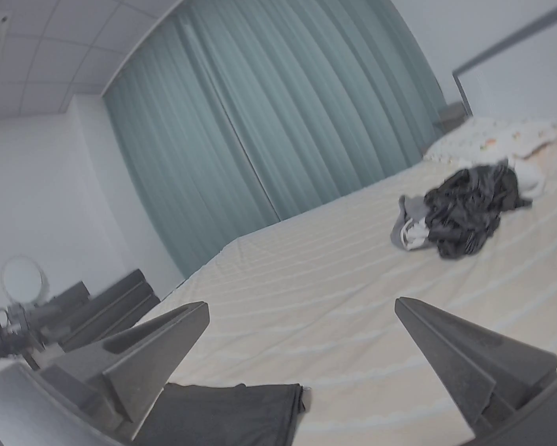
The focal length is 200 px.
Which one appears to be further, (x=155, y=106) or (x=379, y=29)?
(x=155, y=106)

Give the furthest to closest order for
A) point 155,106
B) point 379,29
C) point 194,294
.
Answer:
1. point 155,106
2. point 379,29
3. point 194,294

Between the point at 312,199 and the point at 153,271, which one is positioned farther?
the point at 153,271

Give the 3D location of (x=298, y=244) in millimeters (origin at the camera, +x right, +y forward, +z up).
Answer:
(89, 931, -99)

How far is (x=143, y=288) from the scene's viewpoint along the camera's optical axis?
7.218 ft

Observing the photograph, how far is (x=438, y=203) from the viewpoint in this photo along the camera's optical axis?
1.339 feet

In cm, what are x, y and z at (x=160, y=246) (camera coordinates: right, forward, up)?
(-153.1, 248.8, -33.0)

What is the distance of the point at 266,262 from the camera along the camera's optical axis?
3.033 feet

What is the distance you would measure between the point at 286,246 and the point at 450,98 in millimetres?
1612

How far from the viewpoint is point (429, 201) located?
1.493ft

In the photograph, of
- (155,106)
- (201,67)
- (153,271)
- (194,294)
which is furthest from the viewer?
(153,271)

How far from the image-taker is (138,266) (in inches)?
86.45

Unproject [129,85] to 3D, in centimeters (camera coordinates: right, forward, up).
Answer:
(-188.0, 187.2, 160.5)

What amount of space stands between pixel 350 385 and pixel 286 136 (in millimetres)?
1666

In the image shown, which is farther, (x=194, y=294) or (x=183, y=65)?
(x=183, y=65)

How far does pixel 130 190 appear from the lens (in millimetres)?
2304

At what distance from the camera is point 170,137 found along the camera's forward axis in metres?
1.936

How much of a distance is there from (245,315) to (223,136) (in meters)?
1.639

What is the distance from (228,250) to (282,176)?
76.8 centimetres

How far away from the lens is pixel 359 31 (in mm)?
1113

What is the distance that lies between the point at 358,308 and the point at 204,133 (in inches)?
77.01

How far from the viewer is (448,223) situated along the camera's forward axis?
36.1 centimetres

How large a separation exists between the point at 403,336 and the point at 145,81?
2895 millimetres
